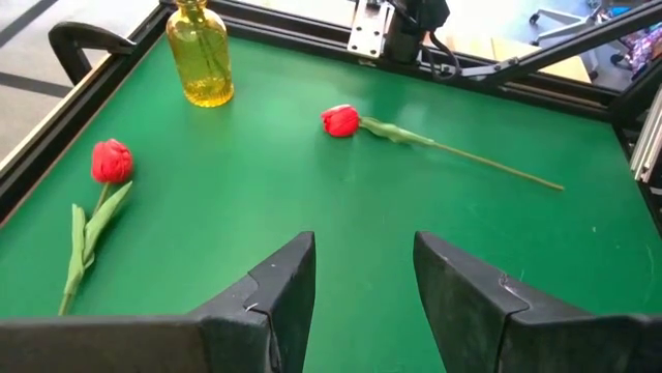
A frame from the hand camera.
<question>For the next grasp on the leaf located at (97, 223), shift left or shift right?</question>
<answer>Left.</answer>
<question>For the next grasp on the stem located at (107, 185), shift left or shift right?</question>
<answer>Left.</answer>
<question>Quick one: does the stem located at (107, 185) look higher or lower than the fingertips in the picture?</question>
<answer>Higher.</answer>
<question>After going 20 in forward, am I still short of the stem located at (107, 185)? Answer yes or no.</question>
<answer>No.</answer>
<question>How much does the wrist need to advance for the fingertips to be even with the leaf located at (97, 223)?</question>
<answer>18.5 cm.</answer>
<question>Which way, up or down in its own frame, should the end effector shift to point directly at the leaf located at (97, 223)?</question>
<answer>Down.</answer>
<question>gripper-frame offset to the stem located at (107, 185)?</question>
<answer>Left by 24.5 cm / down by 5.7 cm / forward by 22.4 cm.</answer>
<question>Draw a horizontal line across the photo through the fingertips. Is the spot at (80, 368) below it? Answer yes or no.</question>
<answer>Yes.</answer>
